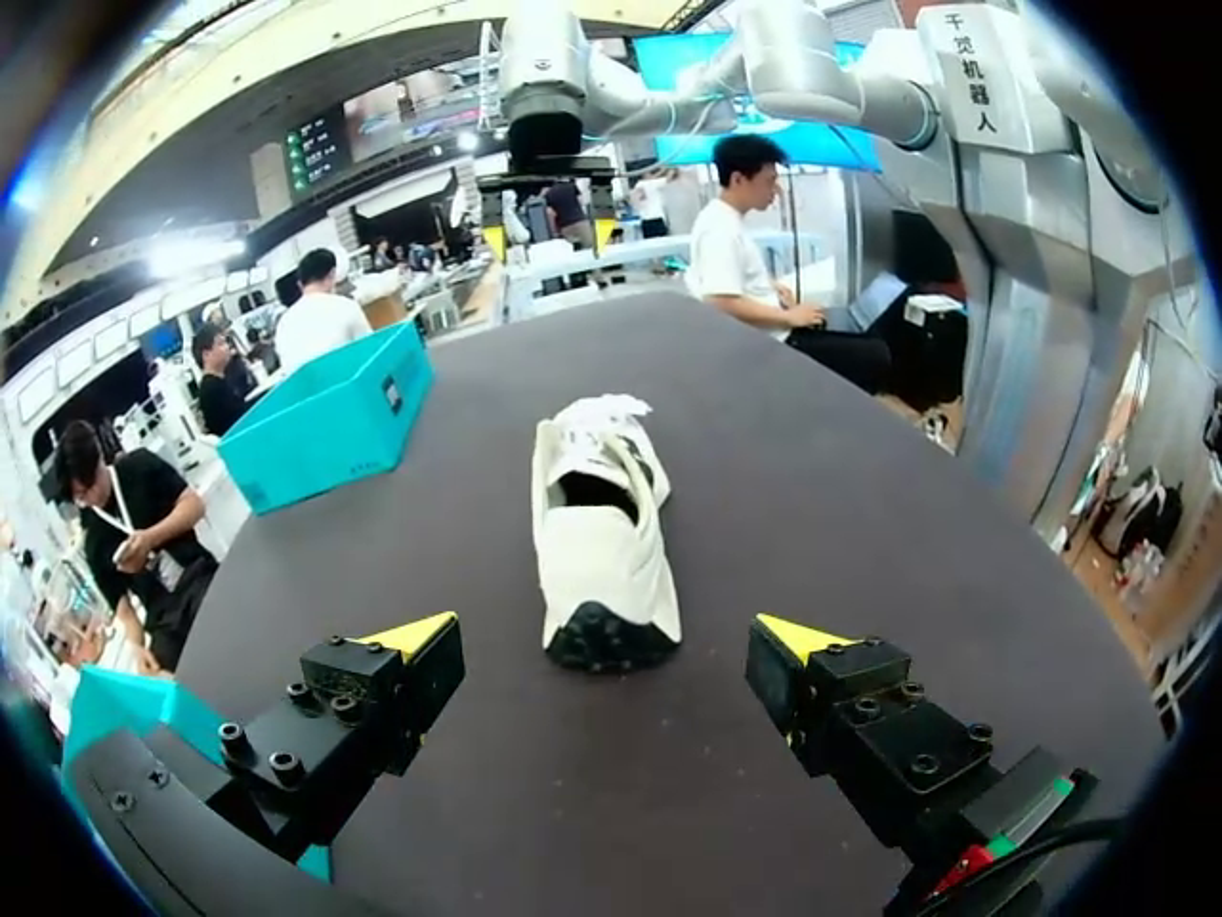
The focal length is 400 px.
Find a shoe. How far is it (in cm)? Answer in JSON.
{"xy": [600, 616], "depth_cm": 20.6}
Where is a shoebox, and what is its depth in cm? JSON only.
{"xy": [333, 428], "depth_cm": 44.3}
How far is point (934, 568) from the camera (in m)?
0.240
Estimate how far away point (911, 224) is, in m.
1.235
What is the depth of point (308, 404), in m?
0.413
